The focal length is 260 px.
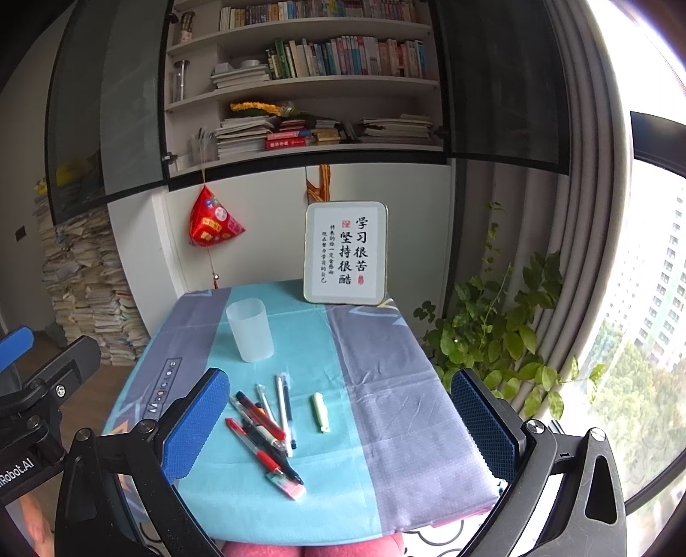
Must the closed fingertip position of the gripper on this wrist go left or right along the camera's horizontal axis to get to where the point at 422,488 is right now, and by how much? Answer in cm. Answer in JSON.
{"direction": "right", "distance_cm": 9.4}

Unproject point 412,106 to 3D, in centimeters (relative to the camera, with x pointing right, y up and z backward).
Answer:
(32.6, 84.8, -95.4)

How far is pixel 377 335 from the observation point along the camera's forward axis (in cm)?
50.4

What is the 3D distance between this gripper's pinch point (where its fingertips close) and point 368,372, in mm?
307

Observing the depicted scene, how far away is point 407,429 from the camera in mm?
315

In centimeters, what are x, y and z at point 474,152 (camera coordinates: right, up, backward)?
(43.4, 45.8, -69.3)

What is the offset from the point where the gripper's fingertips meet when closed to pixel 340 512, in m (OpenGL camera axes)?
(-0.002, -0.206, -0.089)

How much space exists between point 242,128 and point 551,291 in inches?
42.05

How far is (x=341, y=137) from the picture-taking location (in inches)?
33.06

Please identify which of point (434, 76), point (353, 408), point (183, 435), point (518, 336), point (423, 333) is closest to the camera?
point (183, 435)

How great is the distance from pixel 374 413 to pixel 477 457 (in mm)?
160

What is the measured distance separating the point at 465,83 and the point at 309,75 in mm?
566

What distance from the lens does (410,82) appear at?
0.685m

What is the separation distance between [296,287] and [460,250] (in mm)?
692

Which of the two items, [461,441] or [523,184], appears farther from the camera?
[523,184]

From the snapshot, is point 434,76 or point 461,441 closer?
point 461,441

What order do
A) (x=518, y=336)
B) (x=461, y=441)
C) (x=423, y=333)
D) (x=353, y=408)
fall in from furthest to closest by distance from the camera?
(x=423, y=333) > (x=518, y=336) > (x=353, y=408) > (x=461, y=441)

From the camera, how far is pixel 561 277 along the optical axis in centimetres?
50.0

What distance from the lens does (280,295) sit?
2.176 feet

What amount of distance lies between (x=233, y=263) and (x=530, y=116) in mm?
1046

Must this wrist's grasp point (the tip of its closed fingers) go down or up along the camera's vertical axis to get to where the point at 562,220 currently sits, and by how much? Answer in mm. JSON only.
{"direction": "up", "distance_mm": 218}

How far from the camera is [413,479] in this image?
24.8 cm

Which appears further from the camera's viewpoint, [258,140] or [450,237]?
[450,237]

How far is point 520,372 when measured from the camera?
1.778ft

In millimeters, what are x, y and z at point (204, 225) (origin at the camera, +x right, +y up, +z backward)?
(-404, 202, -692)

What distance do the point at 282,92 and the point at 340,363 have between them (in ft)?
3.103

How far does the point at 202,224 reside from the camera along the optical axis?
2.254ft
